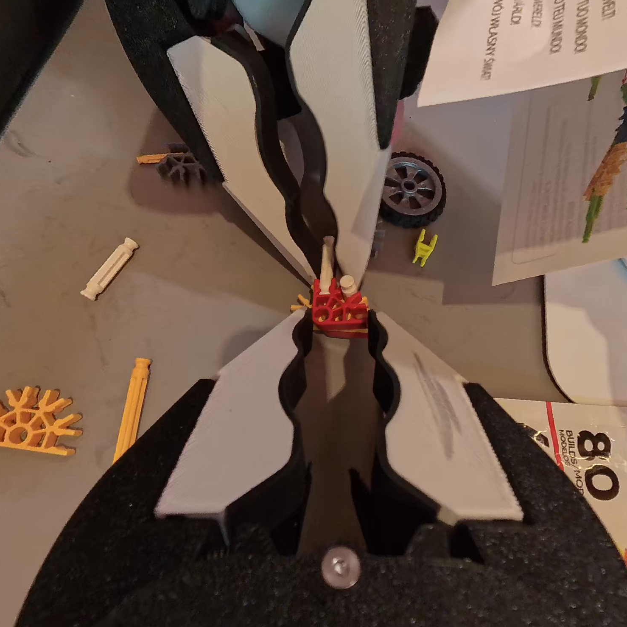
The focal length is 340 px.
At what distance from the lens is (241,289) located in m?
0.173

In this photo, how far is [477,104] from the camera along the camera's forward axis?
23.1 cm

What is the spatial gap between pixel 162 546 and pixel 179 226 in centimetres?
15.6

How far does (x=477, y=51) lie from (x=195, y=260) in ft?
0.465

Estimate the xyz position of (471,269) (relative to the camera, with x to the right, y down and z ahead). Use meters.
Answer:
(0.089, -0.023, 0.186)

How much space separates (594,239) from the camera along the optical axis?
10.5 centimetres

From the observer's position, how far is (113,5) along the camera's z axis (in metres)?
0.121

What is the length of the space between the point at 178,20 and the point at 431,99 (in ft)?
0.299

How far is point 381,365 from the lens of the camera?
0.329 ft

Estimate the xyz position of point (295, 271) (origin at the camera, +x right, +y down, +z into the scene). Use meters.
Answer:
(-0.007, -0.019, 0.178)

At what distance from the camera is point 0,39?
0.195 meters

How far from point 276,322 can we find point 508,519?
129 millimetres

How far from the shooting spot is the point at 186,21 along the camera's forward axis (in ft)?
0.386

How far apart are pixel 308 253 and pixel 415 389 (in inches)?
3.31

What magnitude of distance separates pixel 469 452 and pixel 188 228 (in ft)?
0.541

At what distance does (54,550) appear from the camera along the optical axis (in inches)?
2.39

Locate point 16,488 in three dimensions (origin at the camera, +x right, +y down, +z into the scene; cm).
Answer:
(-11.4, 6.9, 13.7)

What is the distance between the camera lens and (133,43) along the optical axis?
0.412ft
